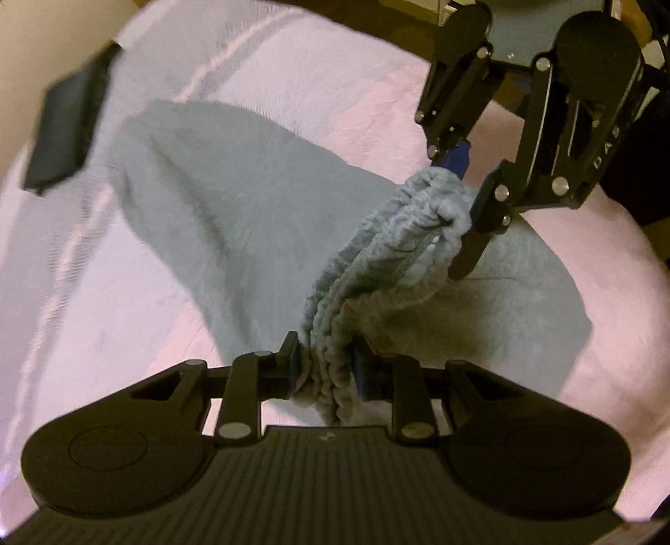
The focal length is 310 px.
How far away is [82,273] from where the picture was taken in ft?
1.172

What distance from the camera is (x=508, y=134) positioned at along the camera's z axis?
30.8 centimetres

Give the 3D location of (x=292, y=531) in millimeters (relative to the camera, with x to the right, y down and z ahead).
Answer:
(-7, 41, 37)

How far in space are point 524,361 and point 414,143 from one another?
25.3cm

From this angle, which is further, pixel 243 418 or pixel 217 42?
pixel 217 42

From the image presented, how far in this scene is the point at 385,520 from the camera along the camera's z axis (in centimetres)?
3.9

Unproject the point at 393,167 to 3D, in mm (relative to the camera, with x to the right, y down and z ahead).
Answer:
(63, -112, 309)

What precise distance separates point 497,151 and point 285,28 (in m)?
0.357

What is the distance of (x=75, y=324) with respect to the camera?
35.4 cm

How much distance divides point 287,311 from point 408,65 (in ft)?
1.122

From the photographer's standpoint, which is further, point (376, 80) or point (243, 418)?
point (376, 80)

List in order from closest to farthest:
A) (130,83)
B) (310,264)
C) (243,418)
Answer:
(243,418) < (310,264) < (130,83)

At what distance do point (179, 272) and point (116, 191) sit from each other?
19.6 centimetres

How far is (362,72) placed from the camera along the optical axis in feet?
1.099

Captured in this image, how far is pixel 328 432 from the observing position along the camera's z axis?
65 mm

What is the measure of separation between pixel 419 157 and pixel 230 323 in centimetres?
26.3

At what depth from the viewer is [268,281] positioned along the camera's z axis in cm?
29.8

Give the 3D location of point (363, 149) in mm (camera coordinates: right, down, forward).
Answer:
(32, -134, 316)

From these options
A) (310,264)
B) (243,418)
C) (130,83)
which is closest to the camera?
(243,418)

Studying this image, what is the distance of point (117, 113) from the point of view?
1.282ft

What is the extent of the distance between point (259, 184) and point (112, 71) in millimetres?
534

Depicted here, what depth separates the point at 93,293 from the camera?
348 millimetres
